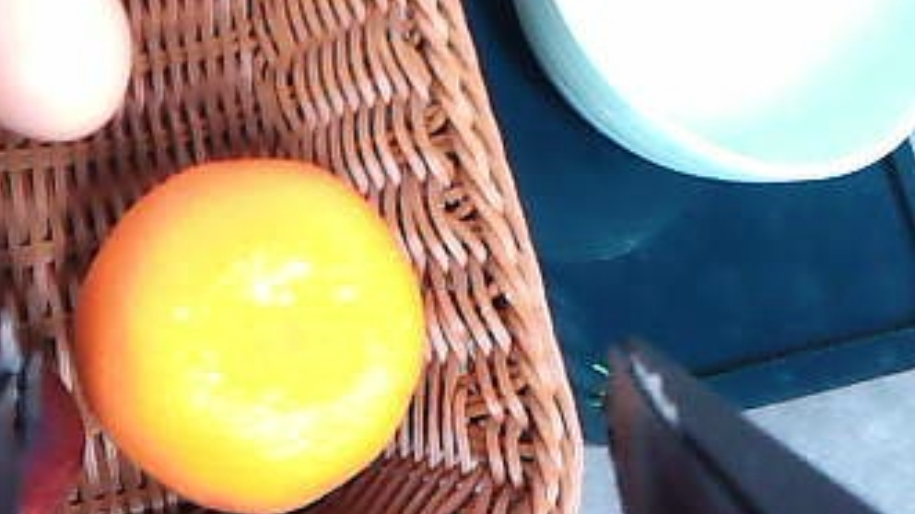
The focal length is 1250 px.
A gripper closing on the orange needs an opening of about 8 cm.
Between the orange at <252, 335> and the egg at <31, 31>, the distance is 9 cm.
